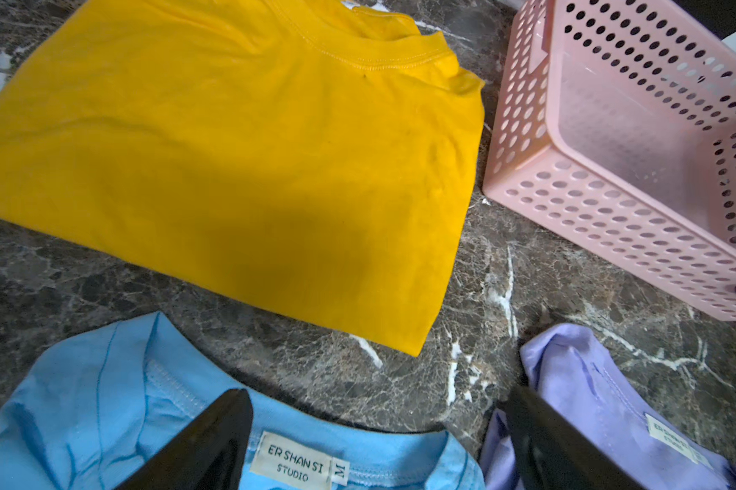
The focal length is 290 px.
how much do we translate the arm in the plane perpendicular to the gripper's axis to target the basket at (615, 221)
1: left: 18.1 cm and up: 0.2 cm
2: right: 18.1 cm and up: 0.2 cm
2
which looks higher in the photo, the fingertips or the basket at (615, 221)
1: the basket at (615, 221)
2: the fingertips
1
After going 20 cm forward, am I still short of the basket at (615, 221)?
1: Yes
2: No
2
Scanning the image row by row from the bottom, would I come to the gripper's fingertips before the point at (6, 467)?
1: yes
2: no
2
